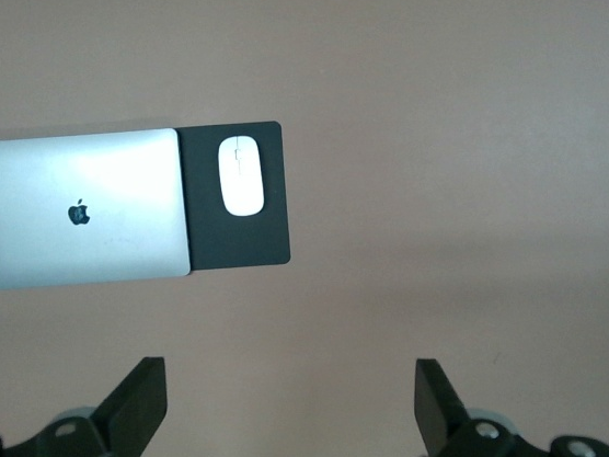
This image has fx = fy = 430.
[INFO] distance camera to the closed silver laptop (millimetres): 599
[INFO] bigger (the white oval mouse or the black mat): black mat
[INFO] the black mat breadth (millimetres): 145
